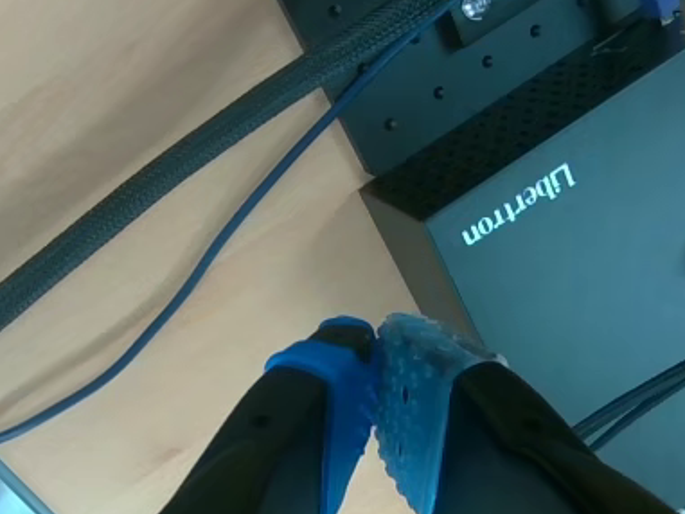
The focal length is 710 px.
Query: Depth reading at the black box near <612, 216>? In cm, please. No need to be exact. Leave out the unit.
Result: 33
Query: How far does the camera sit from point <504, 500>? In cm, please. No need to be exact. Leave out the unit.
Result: 9
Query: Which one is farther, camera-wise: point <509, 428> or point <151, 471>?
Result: point <151, 471>
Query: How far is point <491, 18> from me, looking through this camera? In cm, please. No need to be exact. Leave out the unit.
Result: 35
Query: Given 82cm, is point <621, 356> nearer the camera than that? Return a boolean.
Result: True
